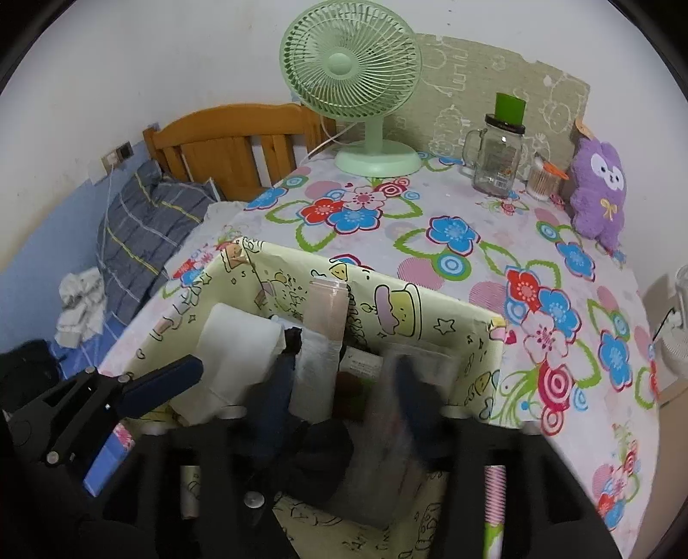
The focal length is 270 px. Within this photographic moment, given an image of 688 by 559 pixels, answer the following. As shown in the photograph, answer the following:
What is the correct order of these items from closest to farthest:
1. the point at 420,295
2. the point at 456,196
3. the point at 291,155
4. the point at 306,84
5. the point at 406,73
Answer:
the point at 420,295
the point at 406,73
the point at 306,84
the point at 456,196
the point at 291,155

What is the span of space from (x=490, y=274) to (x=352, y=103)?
30.6 centimetres

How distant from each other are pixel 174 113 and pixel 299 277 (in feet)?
3.482

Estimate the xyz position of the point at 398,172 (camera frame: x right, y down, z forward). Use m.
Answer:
(0.103, -0.221, 0.435)

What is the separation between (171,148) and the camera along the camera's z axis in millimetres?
814

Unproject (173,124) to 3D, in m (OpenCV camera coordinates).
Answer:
(-0.644, -0.654, 0.707)

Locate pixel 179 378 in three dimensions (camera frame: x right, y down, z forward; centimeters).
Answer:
(-8.7, 4.5, 11.8)

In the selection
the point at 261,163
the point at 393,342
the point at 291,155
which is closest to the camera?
the point at 393,342

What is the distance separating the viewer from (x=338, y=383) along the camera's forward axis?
0.161 m

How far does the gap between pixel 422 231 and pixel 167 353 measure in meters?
0.316

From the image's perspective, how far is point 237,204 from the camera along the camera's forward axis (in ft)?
1.863

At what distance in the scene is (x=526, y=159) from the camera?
0.408m

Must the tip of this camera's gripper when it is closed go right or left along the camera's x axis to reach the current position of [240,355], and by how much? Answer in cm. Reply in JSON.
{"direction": "left", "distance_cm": 5.8}

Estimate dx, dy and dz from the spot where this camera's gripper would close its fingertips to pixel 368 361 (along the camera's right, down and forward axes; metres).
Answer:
(0.016, 0.005, 0.032)

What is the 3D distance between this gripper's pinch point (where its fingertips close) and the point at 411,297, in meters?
0.056

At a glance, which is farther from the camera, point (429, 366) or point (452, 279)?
point (452, 279)

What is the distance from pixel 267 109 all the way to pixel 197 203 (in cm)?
40.6

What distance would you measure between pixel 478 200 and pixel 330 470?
431 millimetres

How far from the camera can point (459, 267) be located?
0.945 ft

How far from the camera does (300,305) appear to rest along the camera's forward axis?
0.206m

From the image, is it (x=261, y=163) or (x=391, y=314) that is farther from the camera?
(x=261, y=163)

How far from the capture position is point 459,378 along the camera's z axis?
0.147 meters

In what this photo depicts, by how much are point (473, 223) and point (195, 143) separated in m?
0.954

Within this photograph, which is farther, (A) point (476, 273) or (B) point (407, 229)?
(B) point (407, 229)

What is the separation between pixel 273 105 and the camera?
55.0 centimetres

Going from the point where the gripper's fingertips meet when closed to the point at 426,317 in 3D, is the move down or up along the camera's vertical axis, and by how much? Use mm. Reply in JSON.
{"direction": "up", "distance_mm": 23}

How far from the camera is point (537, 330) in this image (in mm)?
226
